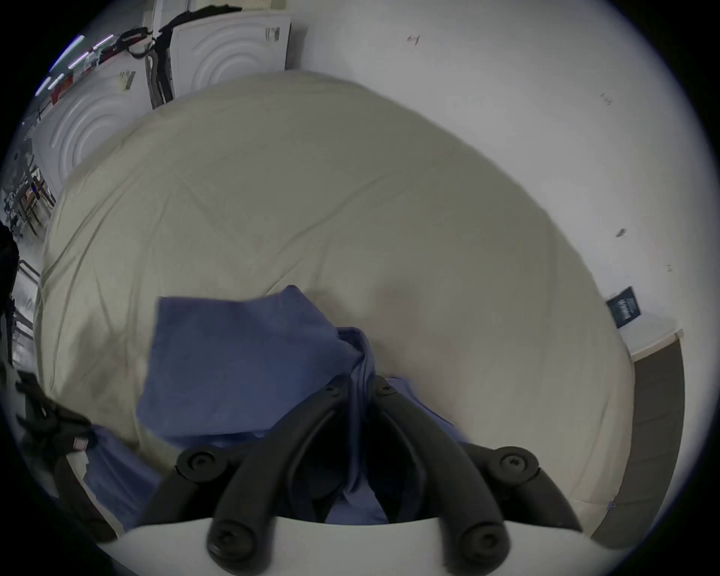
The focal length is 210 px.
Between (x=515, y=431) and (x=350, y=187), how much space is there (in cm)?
34.9

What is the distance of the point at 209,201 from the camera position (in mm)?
192

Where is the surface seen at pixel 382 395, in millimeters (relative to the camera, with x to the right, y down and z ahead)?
(10, 47, 85)

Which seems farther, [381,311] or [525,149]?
[525,149]

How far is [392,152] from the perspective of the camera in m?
0.32

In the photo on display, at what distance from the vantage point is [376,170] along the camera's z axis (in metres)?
0.28

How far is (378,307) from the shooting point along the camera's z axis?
0.19 metres

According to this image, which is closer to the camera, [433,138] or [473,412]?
[473,412]

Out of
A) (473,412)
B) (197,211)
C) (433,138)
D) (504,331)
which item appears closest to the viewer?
(473,412)

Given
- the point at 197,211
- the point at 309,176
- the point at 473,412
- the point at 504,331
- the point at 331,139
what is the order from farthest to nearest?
the point at 331,139 > the point at 309,176 > the point at 504,331 > the point at 197,211 > the point at 473,412

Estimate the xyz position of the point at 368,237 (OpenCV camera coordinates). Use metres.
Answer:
(0.008, -0.052, 0.216)

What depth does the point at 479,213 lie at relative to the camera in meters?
0.30

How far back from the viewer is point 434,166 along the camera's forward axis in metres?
0.33

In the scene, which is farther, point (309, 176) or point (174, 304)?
point (309, 176)

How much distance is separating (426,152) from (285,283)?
1.241ft

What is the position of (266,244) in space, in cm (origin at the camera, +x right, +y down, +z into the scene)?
(-8.9, -4.1, 18.5)

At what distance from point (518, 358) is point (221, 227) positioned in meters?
0.36

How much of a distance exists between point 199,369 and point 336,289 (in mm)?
130

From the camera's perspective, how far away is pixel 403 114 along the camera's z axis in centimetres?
46.3

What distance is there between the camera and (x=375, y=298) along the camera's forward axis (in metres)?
0.19

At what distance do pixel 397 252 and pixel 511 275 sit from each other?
183 mm

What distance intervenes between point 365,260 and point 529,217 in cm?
44.5

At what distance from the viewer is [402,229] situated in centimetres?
23.4
